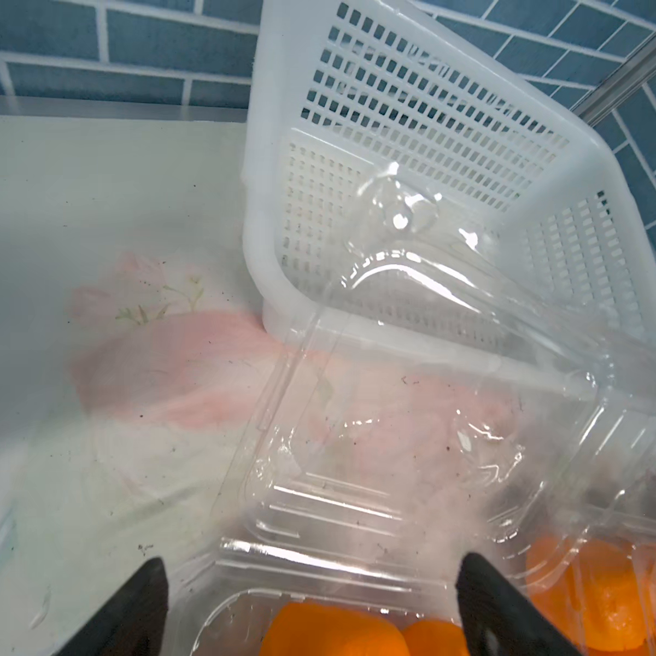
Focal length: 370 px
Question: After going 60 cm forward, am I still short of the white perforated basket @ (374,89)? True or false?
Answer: false

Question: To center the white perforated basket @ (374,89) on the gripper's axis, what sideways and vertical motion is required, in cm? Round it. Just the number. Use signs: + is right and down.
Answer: 5, -13

